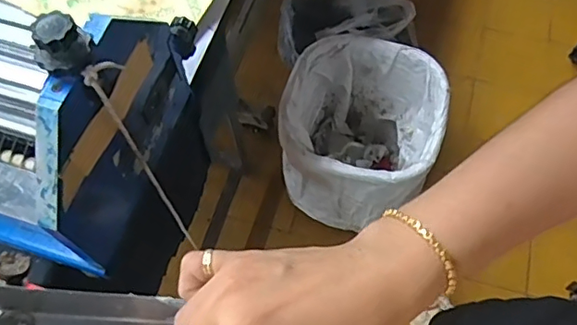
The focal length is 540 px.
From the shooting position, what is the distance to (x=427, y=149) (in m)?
1.093

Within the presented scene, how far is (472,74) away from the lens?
1.580m

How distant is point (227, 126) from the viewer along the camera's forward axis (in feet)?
4.546

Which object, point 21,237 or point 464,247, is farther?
point 21,237

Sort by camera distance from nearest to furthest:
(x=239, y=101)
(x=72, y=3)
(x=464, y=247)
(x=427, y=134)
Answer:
(x=464, y=247) → (x=72, y=3) → (x=427, y=134) → (x=239, y=101)

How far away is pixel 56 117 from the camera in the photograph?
0.404 m

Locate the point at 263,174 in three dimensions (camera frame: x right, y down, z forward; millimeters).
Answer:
(-65, 33, 1448)

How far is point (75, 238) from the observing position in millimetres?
479

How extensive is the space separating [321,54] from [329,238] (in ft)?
1.532

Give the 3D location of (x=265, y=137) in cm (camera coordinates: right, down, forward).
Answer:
(-6.2, -6.9, 148.3)

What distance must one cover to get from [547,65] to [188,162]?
115.5cm

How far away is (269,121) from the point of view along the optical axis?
1.423 metres

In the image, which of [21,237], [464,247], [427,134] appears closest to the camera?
[464,247]

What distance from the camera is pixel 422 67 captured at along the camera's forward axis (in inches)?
46.69

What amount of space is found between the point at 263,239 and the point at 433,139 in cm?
50.9

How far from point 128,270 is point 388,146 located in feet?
2.732

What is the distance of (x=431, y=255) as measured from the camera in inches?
10.39

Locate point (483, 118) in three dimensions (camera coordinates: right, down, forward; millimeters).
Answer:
(505, -114, 1411)

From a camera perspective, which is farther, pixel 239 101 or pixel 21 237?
pixel 239 101

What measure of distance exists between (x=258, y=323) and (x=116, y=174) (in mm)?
324

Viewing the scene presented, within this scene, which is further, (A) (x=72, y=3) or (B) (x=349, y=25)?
(B) (x=349, y=25)

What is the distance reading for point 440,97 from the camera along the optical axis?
1.128 meters

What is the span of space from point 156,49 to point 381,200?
28.33 inches
